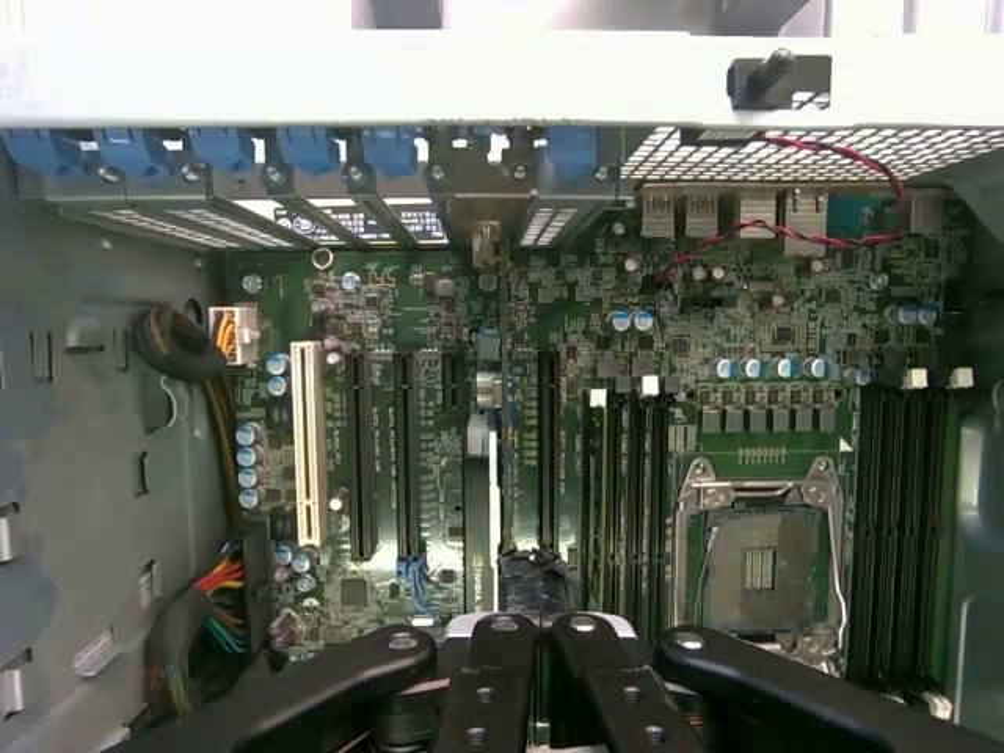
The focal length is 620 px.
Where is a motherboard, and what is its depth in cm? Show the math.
Pixel: (639, 416)
Edge pixels: (239, 441), (860, 441)
Size in pixels = 860 - 239 = 621 px
True size ≈ 27.2 cm
Distance = focal length · true size / size in pixels = 620 · 27.2 / 621 = 27.2 cm
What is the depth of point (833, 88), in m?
0.115
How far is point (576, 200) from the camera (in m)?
0.157
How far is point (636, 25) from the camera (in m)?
0.273
